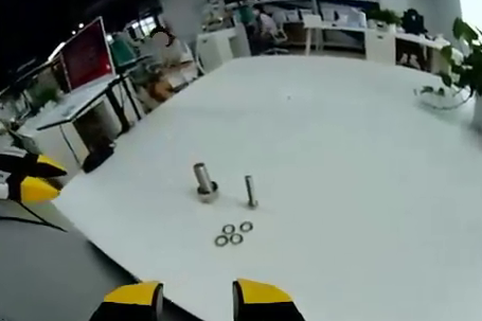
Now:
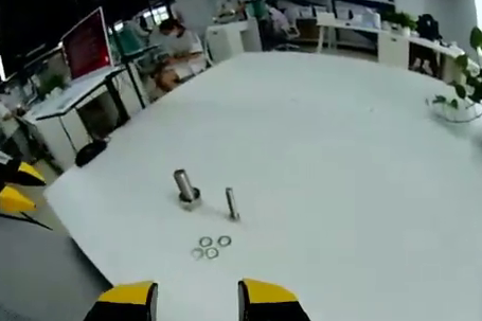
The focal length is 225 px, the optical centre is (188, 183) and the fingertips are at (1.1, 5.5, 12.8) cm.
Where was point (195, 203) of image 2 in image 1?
[213, 195]
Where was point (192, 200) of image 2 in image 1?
[210, 192]
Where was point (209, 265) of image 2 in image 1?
[233, 251]
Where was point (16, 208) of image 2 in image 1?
[39, 196]
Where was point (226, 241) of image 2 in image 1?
[248, 227]
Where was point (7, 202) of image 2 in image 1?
[30, 192]
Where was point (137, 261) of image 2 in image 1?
[159, 254]
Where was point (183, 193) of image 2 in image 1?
[202, 186]
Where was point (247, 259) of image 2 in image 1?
[269, 241]
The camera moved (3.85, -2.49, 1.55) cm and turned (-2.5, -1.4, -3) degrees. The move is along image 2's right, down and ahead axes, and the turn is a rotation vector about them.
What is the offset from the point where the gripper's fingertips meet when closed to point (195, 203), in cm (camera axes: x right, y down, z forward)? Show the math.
Same point in image 1: (213, 195)
Lens distortion: small
Without the rotation = (213, 195) rotated by (2.5, 1.4, 3) degrees = (218, 187)
Shift in x = 218 − 195 = 23 px
Pixels from centre = 218 − 188 = 30 px
Depth = (focal length × move right − pixels from centre × move ahead) / shift = (225 × 3.85 − 30 × 1.55) / 23 = (866.25 − 46.5) / 23 = 819.75 / 23 = 35.6 cm
Right of the camera ≈ 1.2 cm
Down from the camera ≈ 3.3 cm
Offset = (right, down, depth) − fingertips = (1.2, 3.3, 35.6) − (1.1, 5.5, 12.8) = (0.1, -2.2, 22.8) cm
Is that point where the fingertips would close? no
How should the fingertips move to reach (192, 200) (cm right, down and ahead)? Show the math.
Same point in image 1: (210, 192)
Lens distortion: small
Without the rotation = (210, 192) rotated by (2.5, 1.4, 3) degrees = (215, 183)
Shift in x = 215 − 192 = 23 px
Pixels from centre = 215 − 188 = 27 px
Depth = (focal length × move right − pixels from centre × move ahead) / shift = (225 × 3.85 − 27 × 1.55) / 23 = (866.25 − 41.85) / 23 = 824.4 / 23 = 35.8 cm
Right of the camera = (x − centre x) × depth / focal length = (192 − 188) × 35.8 / 225 = 0.6 cm
Down from the camera = (y − centre y) × depth / focal length = (200 − 183) × 35.8 / 225 = 2.7 cm
Offset = (right, down, depth) − fingertips = (0.6, 2.7, 35.8) − (1.1, 5.5, 12.8) = (-0.5, -2.8, 23.0) cm
Is that point where the fingertips would close? no
